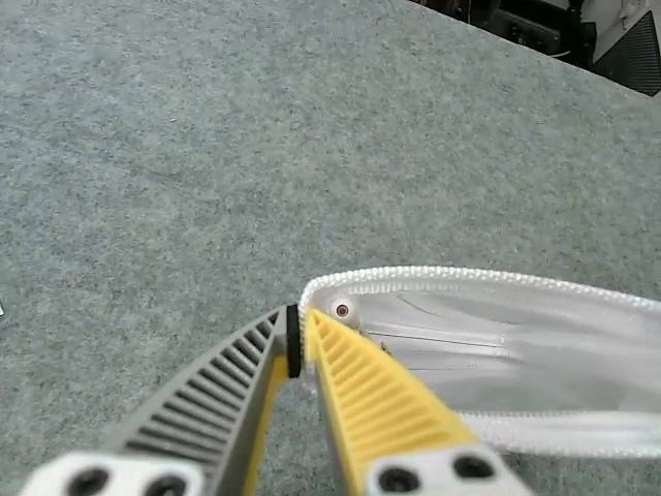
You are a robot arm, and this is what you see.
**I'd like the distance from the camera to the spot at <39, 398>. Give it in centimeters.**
26.9 cm.

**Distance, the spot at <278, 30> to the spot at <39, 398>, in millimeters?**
Straight line: 335 mm.

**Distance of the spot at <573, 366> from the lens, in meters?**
It's roughly 0.175 m from the lens.

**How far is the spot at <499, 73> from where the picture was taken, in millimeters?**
I'd estimate 448 mm.

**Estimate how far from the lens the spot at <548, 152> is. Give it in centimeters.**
Approximately 42.2 cm.

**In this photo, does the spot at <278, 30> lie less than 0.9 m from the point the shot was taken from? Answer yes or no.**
Yes

